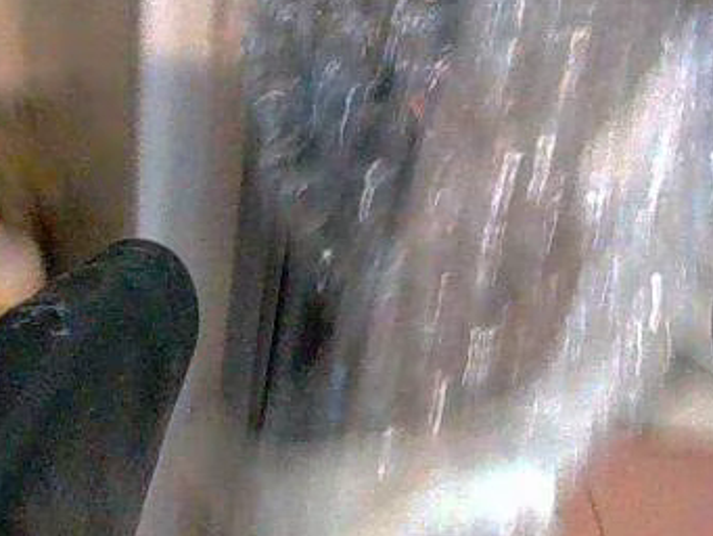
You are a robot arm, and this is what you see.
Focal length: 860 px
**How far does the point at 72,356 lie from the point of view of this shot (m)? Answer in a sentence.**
The distance from the camera to the point at 72,356 is 0.073 metres.

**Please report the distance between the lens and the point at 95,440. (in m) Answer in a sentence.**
Looking through the camera, the point at 95,440 is about 0.077 metres away.

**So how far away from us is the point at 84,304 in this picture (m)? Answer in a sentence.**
The distance between the lens and the point at 84,304 is 0.081 metres.

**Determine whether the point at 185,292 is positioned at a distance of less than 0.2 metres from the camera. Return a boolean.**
true

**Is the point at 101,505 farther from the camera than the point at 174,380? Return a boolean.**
false

